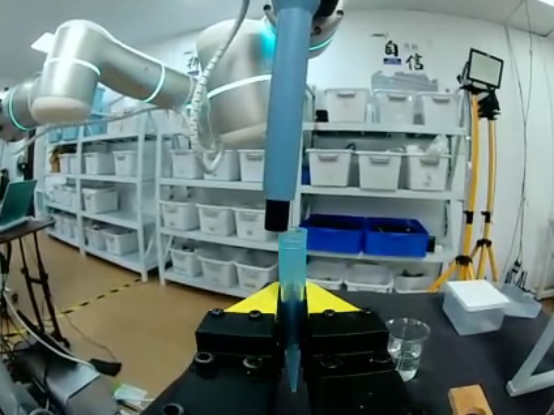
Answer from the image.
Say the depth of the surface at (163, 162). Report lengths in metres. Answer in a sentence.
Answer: The distance between the lens and the surface at (163, 162) is 2.48 metres.
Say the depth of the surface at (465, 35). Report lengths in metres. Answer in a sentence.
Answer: The distance between the lens and the surface at (465, 35) is 1.72 metres.
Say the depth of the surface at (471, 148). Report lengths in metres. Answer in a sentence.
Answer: The distance between the lens and the surface at (471, 148) is 1.36 metres.
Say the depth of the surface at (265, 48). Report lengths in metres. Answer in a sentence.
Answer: The distance between the lens and the surface at (265, 48) is 0.31 metres.
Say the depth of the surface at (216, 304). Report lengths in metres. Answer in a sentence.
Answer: The distance between the lens and the surface at (216, 304) is 2.06 metres.
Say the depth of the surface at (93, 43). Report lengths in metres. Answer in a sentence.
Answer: The distance between the lens and the surface at (93, 43) is 0.34 metres.
